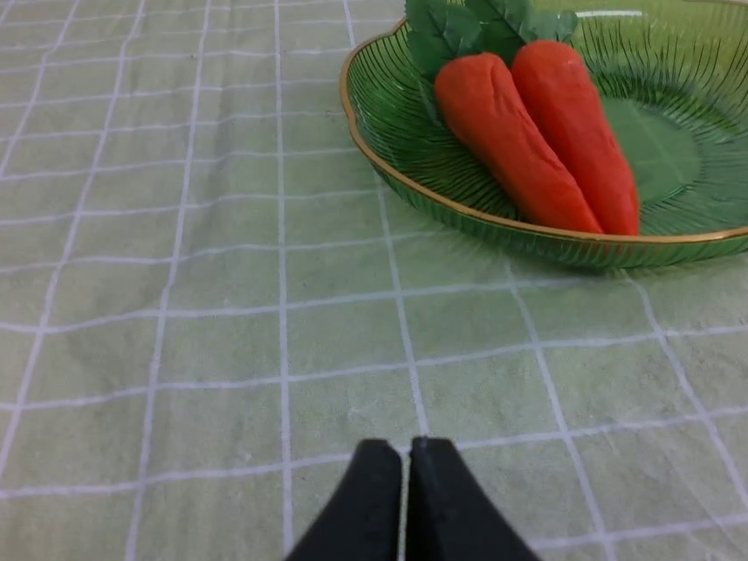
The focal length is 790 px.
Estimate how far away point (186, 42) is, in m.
0.500
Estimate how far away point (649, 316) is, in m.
0.304
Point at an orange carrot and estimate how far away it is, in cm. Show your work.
Pixel: (553, 81)
Endpoints: (555, 152), (609, 125)
Size in the image = √((609 - 555)² + (152 - 125)²) = 60 px
Real size ≈ 2.7 cm
Distance from the camera = focal length × real size / size in the image = 790 × 2.7 / 60 = 35.5 cm
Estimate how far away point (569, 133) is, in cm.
35.2
